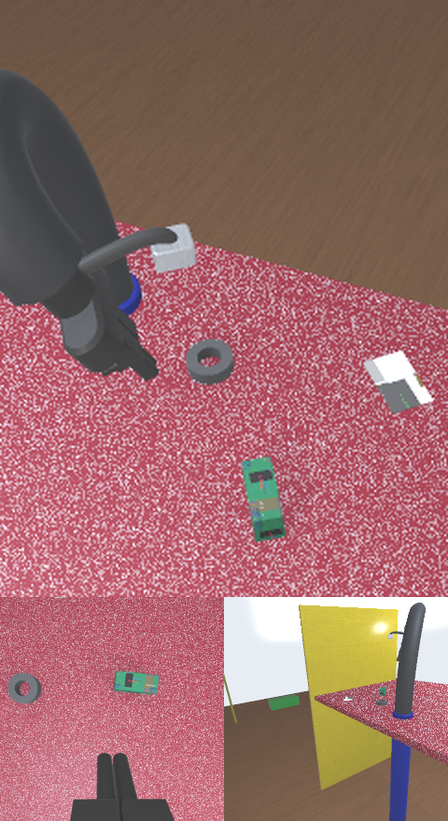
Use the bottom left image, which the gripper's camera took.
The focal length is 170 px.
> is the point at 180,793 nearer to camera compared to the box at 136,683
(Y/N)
N.
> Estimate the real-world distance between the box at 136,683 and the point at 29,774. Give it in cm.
28.9 cm.
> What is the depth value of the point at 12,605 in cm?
32.9 cm.
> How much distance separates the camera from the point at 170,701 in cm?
34.6 cm.
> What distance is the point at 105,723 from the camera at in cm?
34.2 cm.
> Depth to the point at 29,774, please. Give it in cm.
33.8 cm.
